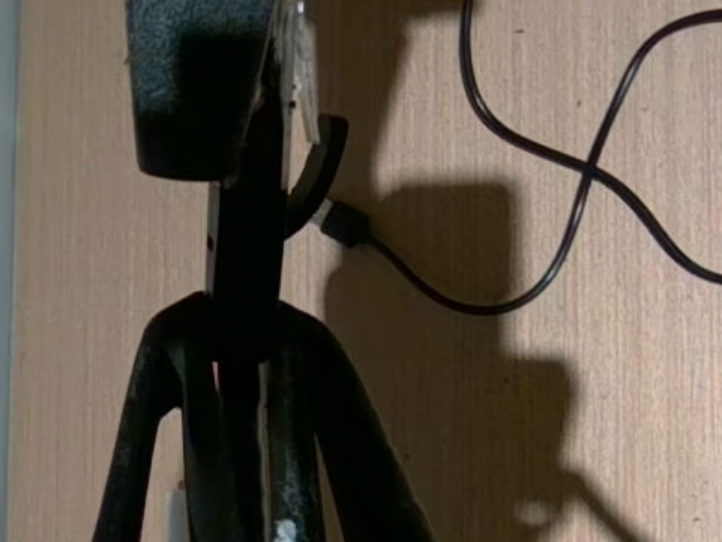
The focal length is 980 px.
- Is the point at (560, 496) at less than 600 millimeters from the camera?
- Yes
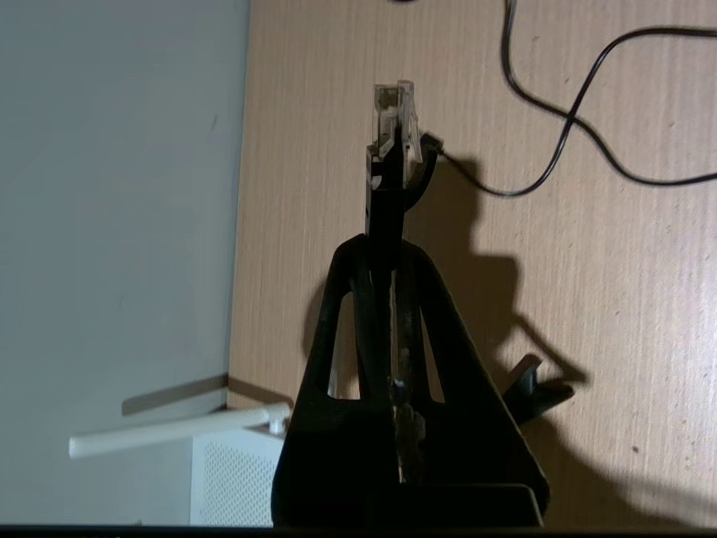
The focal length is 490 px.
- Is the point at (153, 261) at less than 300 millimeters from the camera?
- No
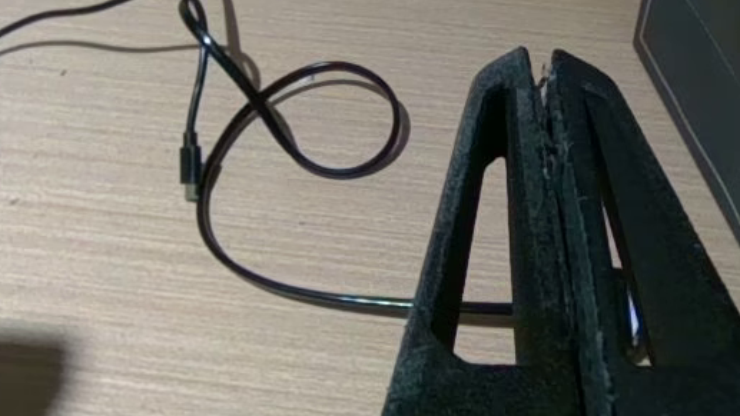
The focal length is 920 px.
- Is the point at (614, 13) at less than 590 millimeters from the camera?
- Yes
